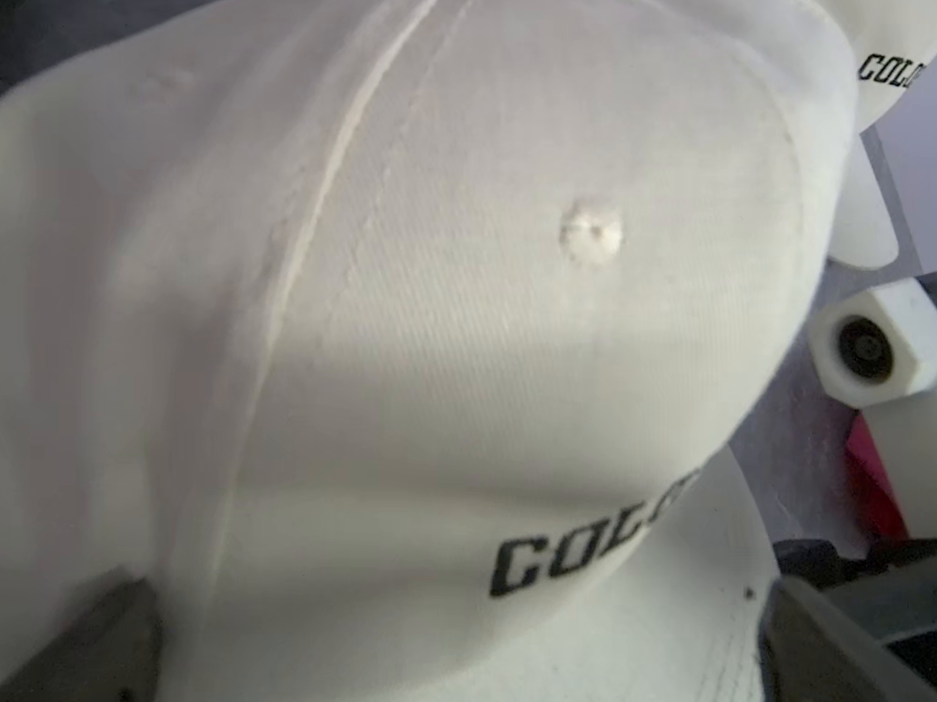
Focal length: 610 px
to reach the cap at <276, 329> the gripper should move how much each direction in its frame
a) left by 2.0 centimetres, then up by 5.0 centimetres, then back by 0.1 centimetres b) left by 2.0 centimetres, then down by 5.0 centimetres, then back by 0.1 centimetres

a)

